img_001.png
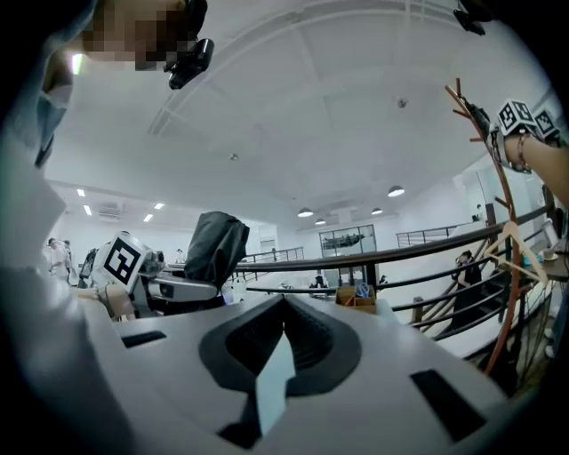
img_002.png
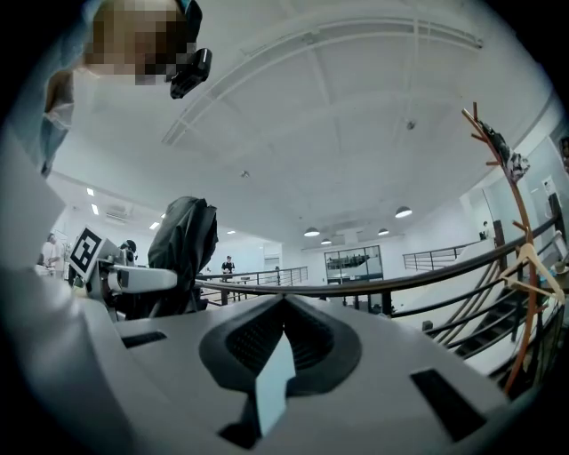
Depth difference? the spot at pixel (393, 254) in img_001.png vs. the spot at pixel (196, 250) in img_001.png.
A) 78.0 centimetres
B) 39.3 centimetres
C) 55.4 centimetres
C) 55.4 centimetres
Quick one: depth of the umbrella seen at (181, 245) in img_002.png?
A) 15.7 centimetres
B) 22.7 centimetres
A) 15.7 centimetres
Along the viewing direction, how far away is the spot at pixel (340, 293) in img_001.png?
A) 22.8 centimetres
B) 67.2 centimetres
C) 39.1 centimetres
B) 67.2 centimetres
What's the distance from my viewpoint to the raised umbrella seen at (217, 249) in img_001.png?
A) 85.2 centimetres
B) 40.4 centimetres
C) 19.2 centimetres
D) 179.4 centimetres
C) 19.2 centimetres
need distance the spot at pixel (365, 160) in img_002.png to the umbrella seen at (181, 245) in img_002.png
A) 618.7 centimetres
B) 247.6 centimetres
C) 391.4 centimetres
C) 391.4 centimetres
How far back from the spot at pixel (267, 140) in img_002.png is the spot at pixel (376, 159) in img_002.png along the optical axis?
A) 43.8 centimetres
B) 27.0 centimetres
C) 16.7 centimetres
A) 43.8 centimetres
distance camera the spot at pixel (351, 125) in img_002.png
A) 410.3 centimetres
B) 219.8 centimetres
B) 219.8 centimetres
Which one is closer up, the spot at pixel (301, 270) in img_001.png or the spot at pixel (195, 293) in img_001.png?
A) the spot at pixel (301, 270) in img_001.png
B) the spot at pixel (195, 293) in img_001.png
B) the spot at pixel (195, 293) in img_001.png
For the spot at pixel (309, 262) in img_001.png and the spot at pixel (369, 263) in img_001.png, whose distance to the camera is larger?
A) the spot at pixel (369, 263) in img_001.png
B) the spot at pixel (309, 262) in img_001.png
B) the spot at pixel (309, 262) in img_001.png
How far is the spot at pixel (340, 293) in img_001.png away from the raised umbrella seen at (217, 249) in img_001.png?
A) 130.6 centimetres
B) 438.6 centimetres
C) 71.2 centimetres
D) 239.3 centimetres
C) 71.2 centimetres
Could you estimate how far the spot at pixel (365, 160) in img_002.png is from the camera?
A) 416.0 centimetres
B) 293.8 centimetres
B) 293.8 centimetres
